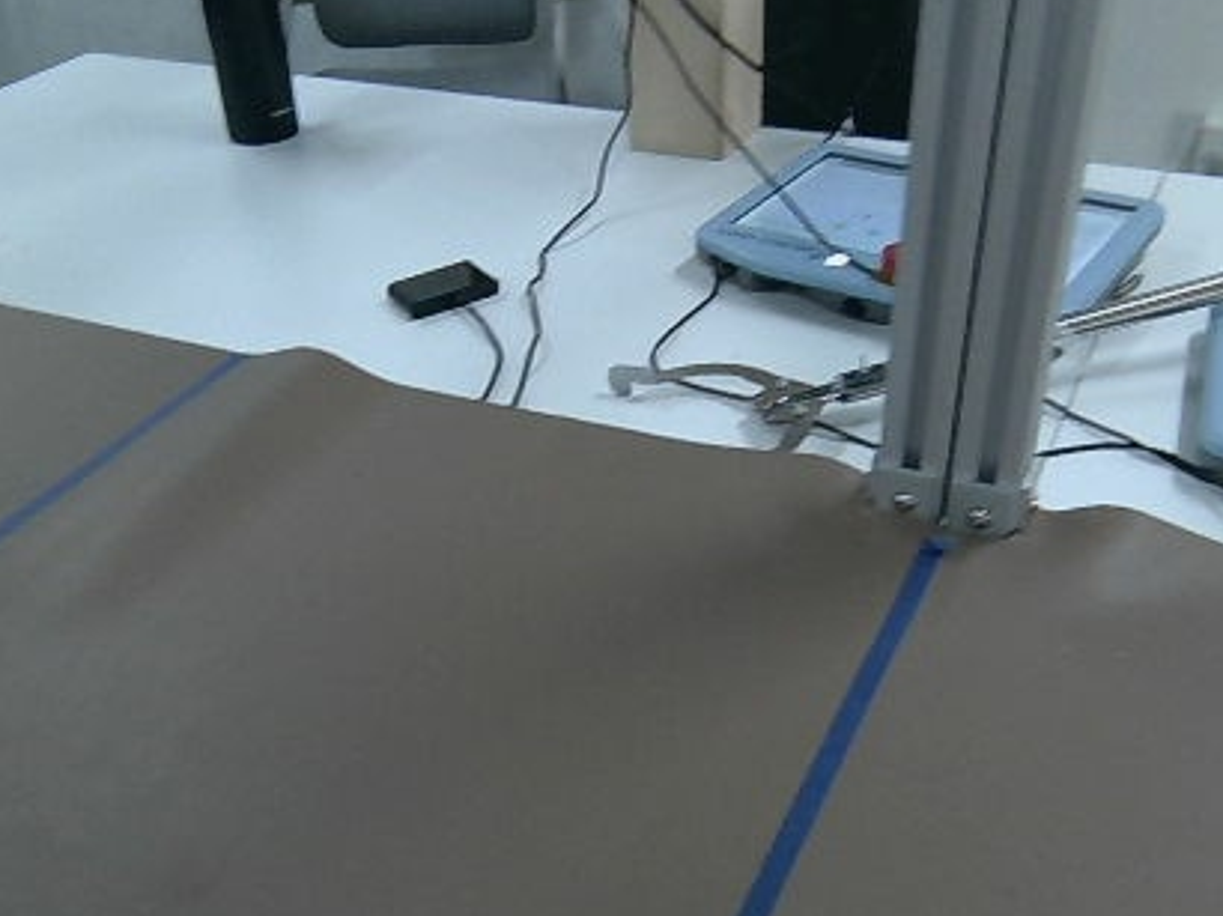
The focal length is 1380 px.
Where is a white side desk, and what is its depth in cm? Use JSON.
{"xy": [90, 150], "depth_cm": 119.7}
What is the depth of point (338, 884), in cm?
45.9
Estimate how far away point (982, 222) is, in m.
0.53
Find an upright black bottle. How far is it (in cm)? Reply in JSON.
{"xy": [243, 16], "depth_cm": 112.7}
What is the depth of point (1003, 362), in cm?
56.2
